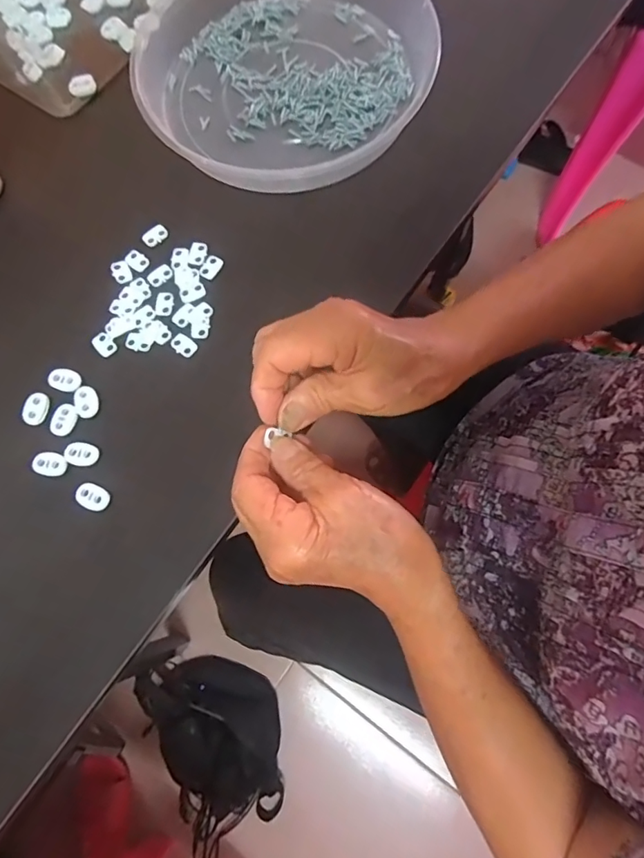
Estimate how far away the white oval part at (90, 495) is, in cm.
32.7
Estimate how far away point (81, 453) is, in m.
0.334
